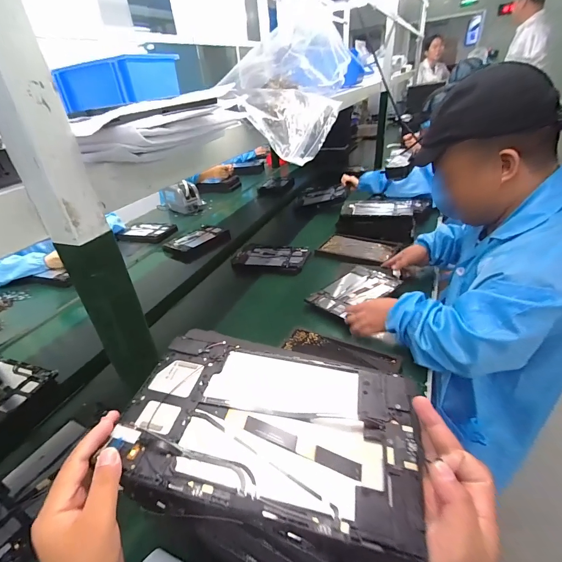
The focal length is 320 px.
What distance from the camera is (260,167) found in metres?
2.22

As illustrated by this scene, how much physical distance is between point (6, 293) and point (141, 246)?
0.49 meters

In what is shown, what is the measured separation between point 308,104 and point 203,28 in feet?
4.12

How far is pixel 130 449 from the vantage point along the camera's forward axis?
0.24 m

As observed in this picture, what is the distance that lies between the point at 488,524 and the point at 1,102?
0.45 metres

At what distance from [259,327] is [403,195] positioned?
869 mm

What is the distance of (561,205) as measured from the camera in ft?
1.91

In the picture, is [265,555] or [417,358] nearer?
[265,555]

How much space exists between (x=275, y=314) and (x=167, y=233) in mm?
773

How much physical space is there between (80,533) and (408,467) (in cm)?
22.9

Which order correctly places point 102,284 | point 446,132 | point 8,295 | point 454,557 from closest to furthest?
point 454,557
point 102,284
point 446,132
point 8,295

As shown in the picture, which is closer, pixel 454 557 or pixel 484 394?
pixel 454 557

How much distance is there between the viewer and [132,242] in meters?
1.36

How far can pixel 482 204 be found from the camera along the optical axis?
0.68m

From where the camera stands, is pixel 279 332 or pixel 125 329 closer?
pixel 125 329

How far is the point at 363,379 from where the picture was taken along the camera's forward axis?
0.30 meters

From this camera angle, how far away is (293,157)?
22.69 inches

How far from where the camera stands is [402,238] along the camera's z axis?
1.16 metres

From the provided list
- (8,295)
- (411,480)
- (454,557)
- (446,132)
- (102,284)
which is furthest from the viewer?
(8,295)

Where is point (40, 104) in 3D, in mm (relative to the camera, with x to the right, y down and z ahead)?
(-192, -140, 252)

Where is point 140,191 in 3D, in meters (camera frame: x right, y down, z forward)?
(-0.182, -0.115, 0.411)

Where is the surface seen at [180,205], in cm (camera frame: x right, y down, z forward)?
(-50.1, -36.9, 158.7)

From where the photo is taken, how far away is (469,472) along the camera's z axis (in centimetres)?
22.1
